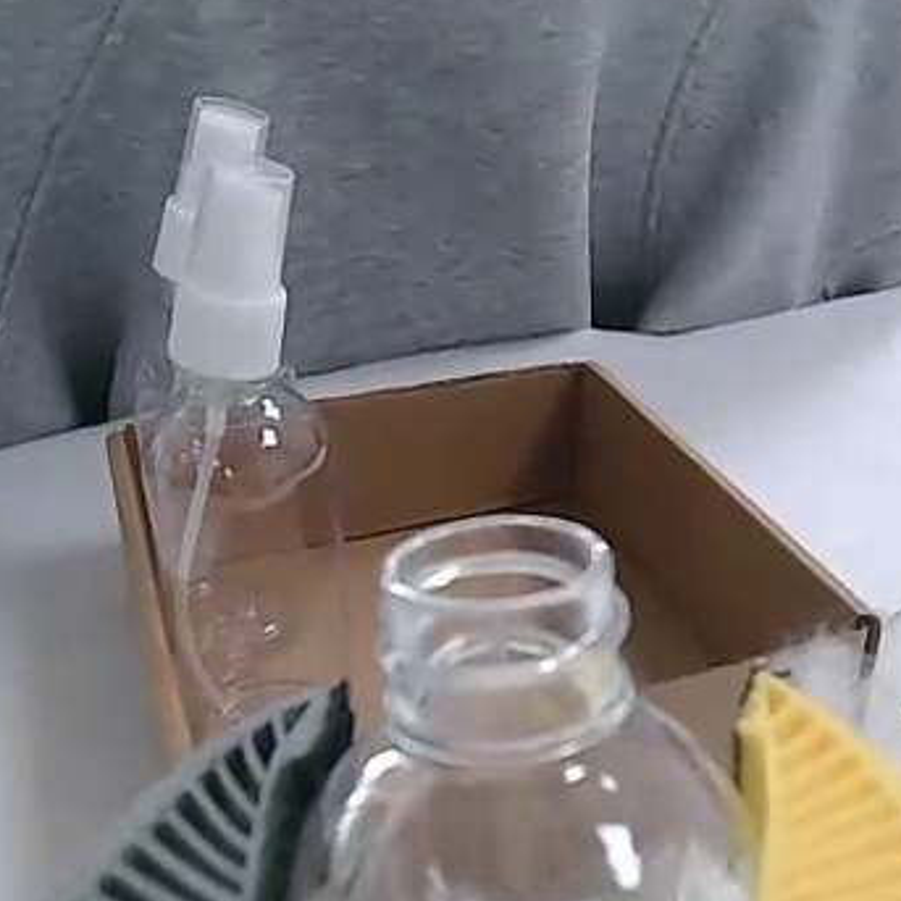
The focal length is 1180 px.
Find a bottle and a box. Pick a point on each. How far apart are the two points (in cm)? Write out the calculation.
Bottle: pixel (524, 894), depth ≈ 9.5 cm
Box: pixel (537, 439), depth ≈ 39.6 cm
Gap in the image plane ≈ 5.1 cm
Depth gap = 39.6 - 9.5 = 30.1 cm
Straight-line distance = sqrt(gap in the image plane^2 + depth gap^2) = sqrt(5.1^2 + 30.1^2) = 30.5 cm
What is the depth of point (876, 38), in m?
0.451
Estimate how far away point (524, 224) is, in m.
0.465
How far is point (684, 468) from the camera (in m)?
0.336
